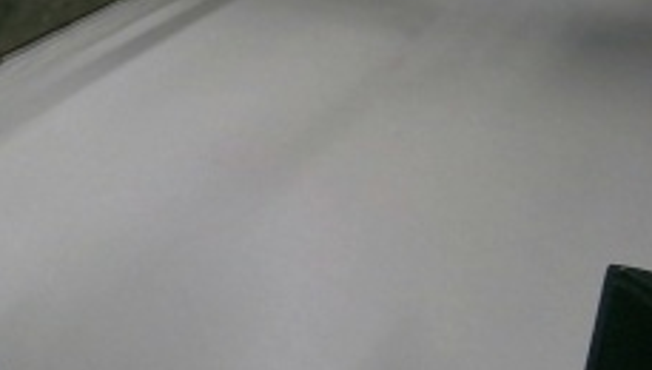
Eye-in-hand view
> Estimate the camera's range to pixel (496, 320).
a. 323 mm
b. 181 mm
b
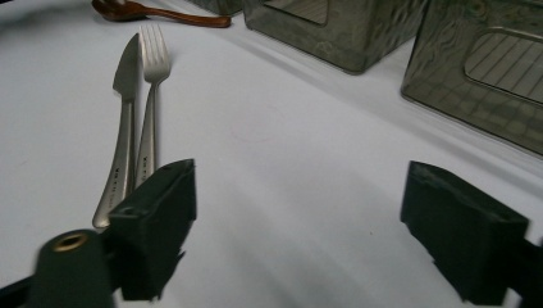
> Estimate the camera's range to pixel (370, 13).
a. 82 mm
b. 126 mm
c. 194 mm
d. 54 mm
c
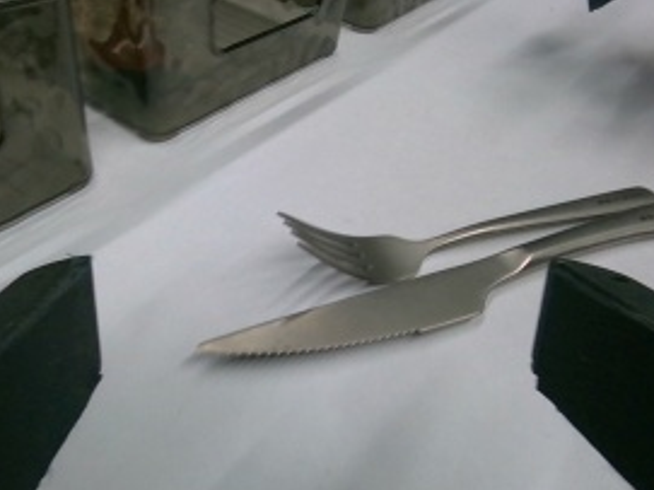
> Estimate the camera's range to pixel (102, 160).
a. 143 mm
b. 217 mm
b
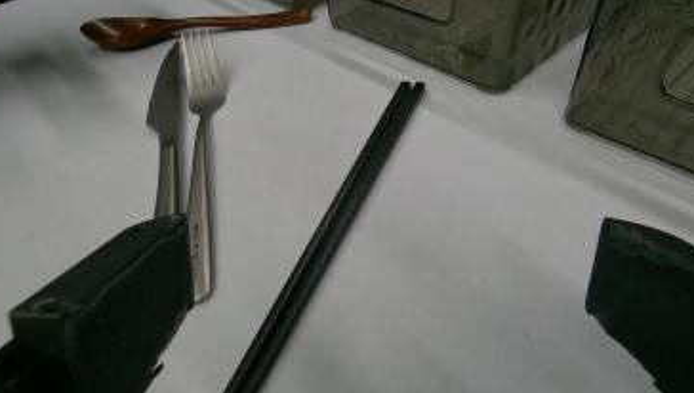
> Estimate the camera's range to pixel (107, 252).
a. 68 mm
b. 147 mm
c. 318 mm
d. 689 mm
a
